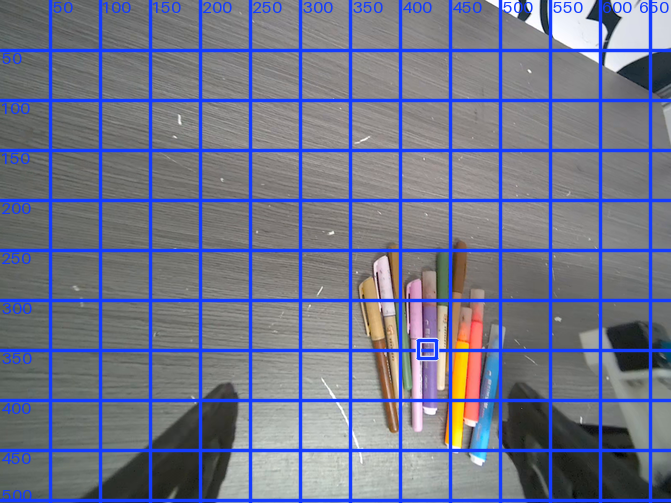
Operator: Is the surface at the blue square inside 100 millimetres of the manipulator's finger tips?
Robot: no
